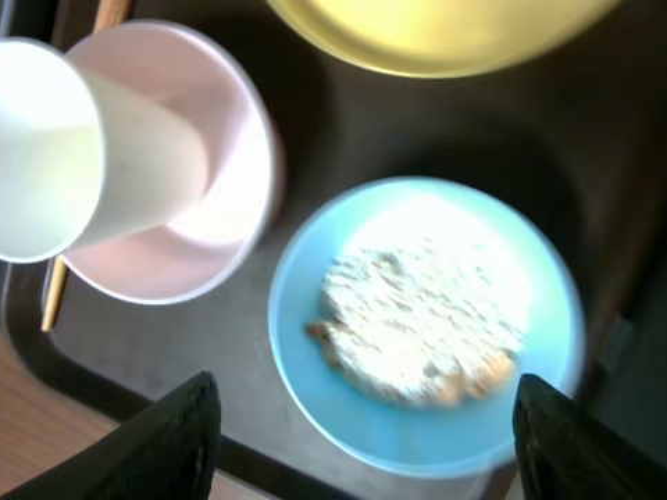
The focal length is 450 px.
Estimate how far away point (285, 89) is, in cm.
22.4
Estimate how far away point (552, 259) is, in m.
0.169
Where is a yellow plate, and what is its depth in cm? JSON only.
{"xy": [428, 39], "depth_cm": 20.5}
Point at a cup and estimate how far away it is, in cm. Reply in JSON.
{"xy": [110, 179], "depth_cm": 15.5}
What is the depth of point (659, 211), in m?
0.196
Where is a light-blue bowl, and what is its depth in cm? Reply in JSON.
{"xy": [423, 443], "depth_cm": 19.8}
